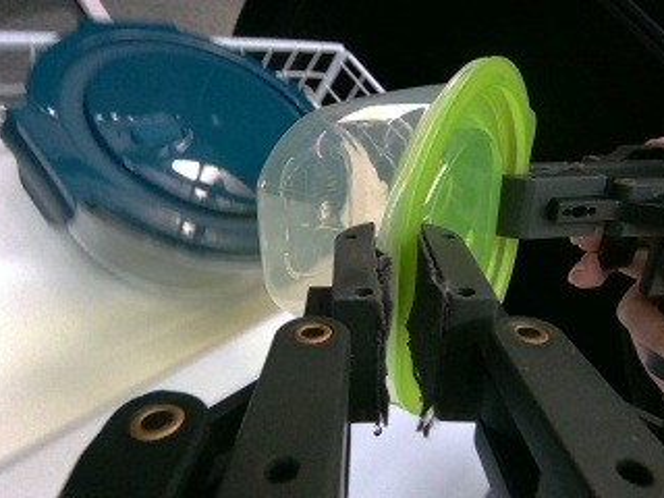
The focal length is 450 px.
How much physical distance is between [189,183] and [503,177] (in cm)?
12.7

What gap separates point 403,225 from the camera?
4.24 inches

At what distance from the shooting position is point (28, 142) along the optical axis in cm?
16.7

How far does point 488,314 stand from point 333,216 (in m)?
0.10

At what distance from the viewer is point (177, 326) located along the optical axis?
229mm

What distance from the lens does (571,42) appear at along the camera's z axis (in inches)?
37.36

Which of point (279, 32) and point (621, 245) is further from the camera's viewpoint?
point (279, 32)

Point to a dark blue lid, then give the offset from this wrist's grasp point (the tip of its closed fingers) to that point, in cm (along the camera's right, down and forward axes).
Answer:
(152, 133), offset (-9.4, -5.7, 8.7)

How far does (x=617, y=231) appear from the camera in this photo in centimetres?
16.2

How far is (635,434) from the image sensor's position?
0.05 m

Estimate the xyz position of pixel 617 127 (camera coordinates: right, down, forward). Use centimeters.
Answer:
(61.7, -26.2, 93.7)

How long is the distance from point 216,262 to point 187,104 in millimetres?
85

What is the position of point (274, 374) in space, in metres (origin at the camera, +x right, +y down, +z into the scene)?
(-0.008, 0.017, 0.063)

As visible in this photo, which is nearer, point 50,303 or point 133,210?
point 133,210

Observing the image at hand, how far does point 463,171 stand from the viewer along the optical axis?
16.0 cm

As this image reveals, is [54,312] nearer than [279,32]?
Yes

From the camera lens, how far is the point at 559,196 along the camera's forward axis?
0.16 metres

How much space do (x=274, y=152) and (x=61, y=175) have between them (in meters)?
0.08
